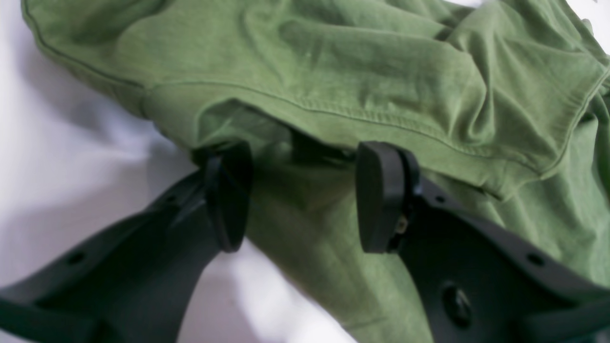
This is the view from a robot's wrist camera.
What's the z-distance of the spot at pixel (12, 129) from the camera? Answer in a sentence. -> The spot at pixel (12, 129) sits about 9.7 cm away.
